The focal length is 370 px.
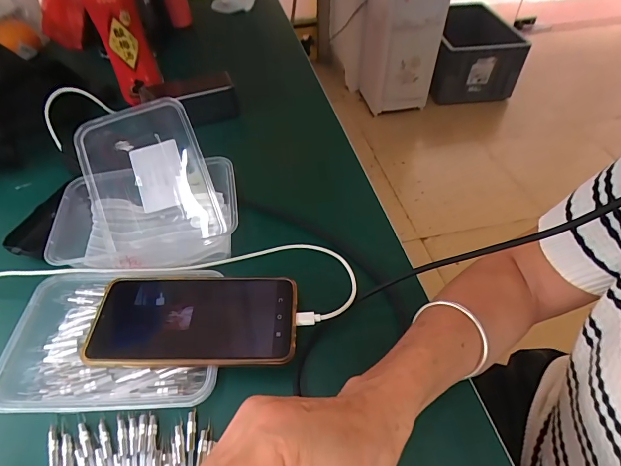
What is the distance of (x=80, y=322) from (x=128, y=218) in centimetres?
13.0

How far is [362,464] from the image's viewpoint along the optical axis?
0.18m

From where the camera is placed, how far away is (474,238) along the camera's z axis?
1.39m

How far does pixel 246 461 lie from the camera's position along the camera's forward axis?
16.0cm

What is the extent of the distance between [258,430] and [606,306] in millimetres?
265

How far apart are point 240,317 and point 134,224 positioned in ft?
0.64

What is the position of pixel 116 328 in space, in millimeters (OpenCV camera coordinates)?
(-156, 77, 299)

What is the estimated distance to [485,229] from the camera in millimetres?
1413

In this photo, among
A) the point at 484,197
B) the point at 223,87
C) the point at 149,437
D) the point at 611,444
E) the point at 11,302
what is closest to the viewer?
the point at 611,444

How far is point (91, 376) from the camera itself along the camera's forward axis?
29.4cm

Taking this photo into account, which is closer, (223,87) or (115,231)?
(115,231)

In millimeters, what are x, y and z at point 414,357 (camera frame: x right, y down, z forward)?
(70, 83, 249)

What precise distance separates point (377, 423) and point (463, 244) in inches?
50.68

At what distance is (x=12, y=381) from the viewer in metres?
0.29

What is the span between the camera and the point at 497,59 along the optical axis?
6.297 ft

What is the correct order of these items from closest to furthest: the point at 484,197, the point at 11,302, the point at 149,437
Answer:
the point at 149,437
the point at 11,302
the point at 484,197

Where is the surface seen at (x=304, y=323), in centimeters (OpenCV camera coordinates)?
(-0.5, 7.4, 30.5)

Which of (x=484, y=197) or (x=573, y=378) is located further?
(x=484, y=197)

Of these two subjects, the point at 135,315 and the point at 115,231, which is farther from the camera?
the point at 115,231

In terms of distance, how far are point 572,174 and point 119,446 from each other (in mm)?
1971

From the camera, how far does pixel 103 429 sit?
0.29m

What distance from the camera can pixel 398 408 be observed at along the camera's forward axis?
0.710ft

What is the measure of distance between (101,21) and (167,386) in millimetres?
500
